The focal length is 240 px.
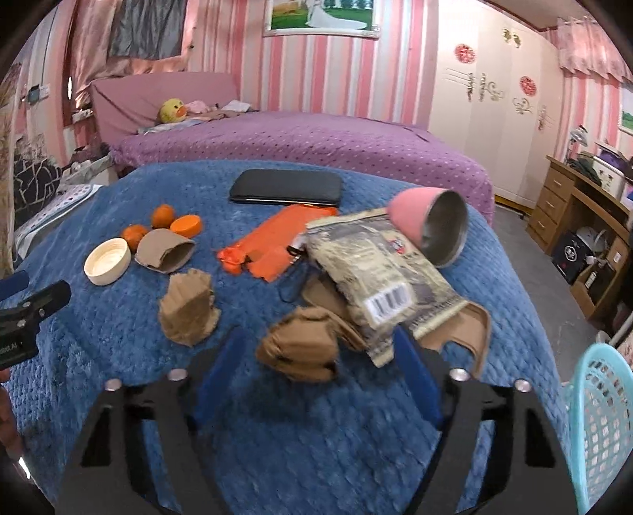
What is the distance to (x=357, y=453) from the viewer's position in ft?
0.323

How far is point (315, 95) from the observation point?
93.08 inches

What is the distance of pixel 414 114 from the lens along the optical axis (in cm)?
226.3

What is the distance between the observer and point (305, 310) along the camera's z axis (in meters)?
0.130

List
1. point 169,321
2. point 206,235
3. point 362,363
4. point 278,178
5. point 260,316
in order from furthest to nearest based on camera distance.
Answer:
1. point 278,178
2. point 206,235
3. point 260,316
4. point 362,363
5. point 169,321

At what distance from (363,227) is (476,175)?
0.904 m

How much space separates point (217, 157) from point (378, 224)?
0.991m

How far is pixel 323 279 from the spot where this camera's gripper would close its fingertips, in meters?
0.076

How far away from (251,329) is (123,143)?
1.619 m

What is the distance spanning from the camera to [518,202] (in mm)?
1927

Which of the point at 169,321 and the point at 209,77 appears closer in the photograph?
the point at 169,321

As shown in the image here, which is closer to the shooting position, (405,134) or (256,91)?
(405,134)

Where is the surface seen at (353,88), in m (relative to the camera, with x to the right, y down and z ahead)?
(0.405, -1.933, 2.237)

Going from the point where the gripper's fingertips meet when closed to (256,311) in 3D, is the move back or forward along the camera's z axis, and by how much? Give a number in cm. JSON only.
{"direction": "forward", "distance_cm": 4.5}

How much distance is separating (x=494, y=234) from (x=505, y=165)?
7.896 feet

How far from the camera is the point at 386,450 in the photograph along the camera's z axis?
0.099 meters

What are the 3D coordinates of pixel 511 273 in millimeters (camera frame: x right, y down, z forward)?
(234, 17, 225)

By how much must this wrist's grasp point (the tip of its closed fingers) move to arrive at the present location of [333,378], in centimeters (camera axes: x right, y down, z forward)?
(0.9, 3.5, 0.6)

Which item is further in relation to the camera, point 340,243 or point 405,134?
point 405,134

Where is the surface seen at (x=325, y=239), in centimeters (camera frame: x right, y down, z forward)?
(0.7, -1.6, 18.8)

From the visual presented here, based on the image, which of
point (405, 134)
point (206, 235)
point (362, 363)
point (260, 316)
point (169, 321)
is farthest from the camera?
point (405, 134)

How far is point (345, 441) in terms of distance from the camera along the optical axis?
0.104 m

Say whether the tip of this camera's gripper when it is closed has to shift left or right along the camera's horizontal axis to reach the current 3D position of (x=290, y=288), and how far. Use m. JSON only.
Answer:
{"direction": "left", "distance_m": 0.023}

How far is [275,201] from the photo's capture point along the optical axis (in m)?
0.308

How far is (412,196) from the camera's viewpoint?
8.48 inches

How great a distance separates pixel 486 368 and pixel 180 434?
18.7 centimetres

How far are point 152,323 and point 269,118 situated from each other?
1.801 metres
